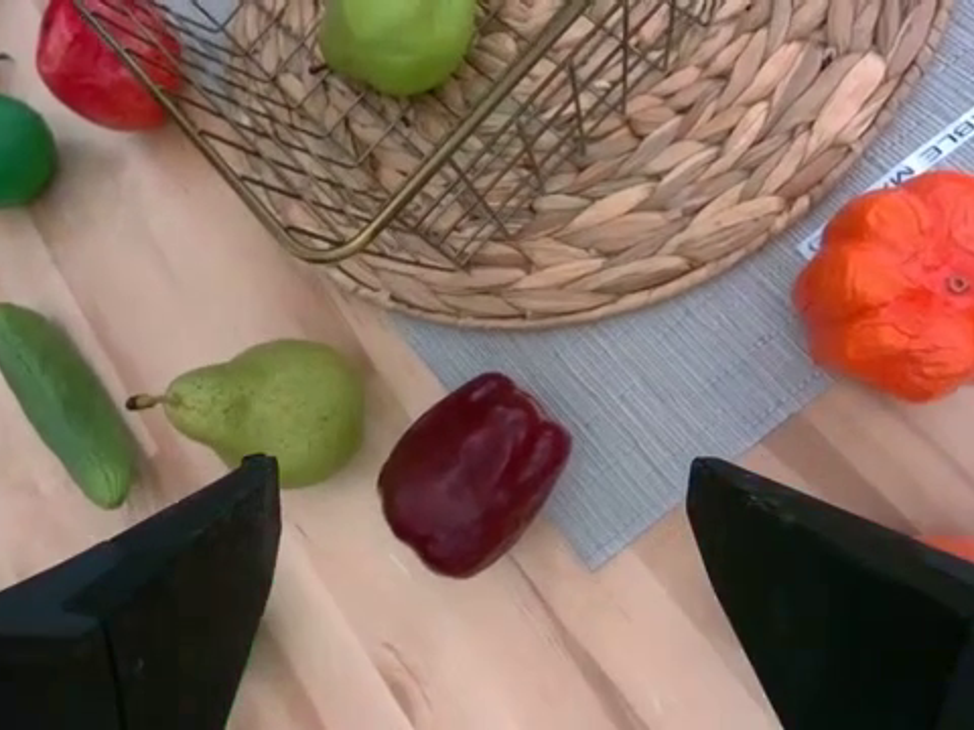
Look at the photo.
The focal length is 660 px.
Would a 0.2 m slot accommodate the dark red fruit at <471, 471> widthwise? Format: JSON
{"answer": true}

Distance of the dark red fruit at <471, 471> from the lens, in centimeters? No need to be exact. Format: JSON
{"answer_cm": 26}

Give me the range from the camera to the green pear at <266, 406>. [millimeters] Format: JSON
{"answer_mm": 291}

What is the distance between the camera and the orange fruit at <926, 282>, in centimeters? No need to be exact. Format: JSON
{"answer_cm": 22}

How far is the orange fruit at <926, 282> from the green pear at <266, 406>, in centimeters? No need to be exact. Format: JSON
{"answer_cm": 25}

